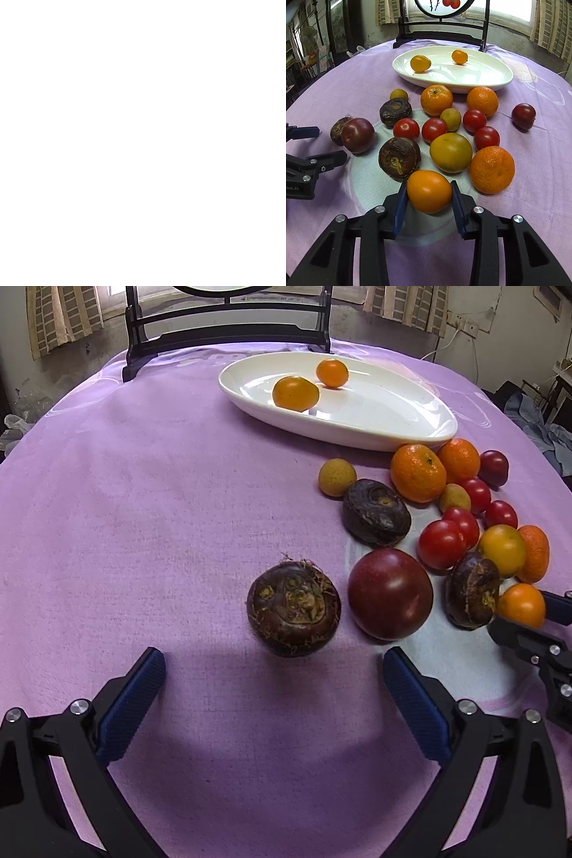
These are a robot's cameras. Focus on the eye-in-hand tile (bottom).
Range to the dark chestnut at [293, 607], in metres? 0.110 m
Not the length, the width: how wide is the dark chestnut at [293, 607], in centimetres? 3.9 cm
